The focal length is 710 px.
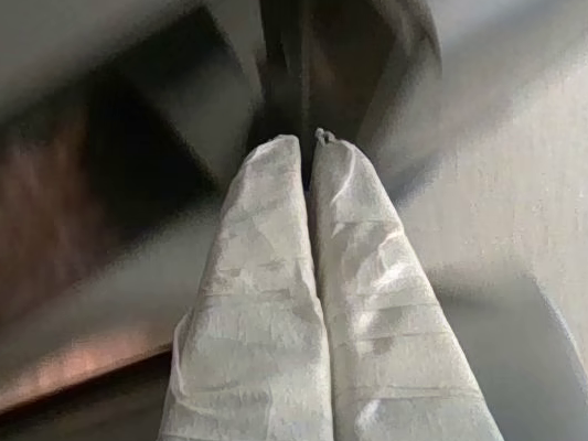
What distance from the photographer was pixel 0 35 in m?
0.093

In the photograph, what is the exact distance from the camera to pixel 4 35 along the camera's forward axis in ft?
0.305

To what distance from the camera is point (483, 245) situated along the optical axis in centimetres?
38.3

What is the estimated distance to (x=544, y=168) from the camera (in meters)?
0.387

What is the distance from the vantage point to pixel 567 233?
388 mm

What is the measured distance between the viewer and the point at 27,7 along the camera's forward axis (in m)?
0.093

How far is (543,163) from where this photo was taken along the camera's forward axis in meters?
0.387

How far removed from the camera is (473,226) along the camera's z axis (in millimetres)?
382

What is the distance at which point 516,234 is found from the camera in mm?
385
